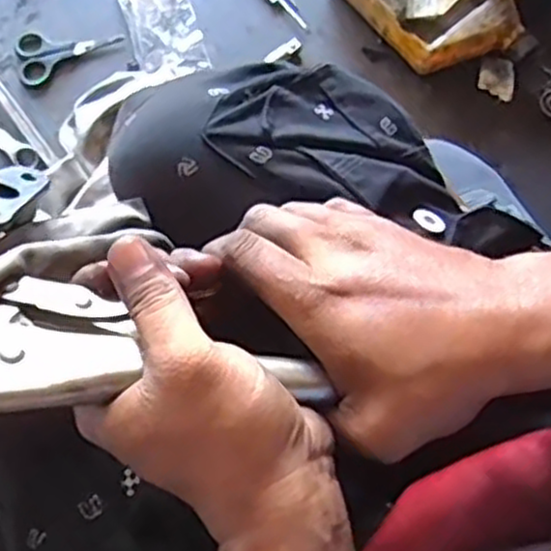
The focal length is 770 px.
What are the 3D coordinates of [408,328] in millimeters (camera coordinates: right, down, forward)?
(52, 20, 305)

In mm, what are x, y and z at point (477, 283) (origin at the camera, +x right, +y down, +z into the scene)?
(83, 3, 320)

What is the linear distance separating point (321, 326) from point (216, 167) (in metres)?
0.131

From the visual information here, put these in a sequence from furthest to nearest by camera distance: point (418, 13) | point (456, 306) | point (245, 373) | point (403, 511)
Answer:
point (418, 13) > point (403, 511) > point (456, 306) > point (245, 373)

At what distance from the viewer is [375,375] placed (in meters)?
0.305

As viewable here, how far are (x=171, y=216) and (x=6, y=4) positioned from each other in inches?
20.78

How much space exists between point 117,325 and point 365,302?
0.101m

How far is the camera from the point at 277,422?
279 millimetres

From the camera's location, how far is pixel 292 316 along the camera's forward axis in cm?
32.1

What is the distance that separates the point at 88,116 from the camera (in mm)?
715

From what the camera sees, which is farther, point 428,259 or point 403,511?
point 403,511

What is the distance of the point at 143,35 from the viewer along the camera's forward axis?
2.624ft

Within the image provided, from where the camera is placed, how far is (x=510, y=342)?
0.302 meters

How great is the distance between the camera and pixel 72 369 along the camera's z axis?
0.282 meters

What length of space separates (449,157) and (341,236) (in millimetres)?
426

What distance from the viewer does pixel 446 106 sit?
2.632ft

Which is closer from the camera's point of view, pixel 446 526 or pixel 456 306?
pixel 456 306

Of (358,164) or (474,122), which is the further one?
(474,122)

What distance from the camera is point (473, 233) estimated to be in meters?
0.417

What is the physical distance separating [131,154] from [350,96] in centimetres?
12.9

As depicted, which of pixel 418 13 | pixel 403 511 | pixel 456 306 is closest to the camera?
pixel 456 306

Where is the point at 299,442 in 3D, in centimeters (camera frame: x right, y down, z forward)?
(0.9, 6.1, 28.9)
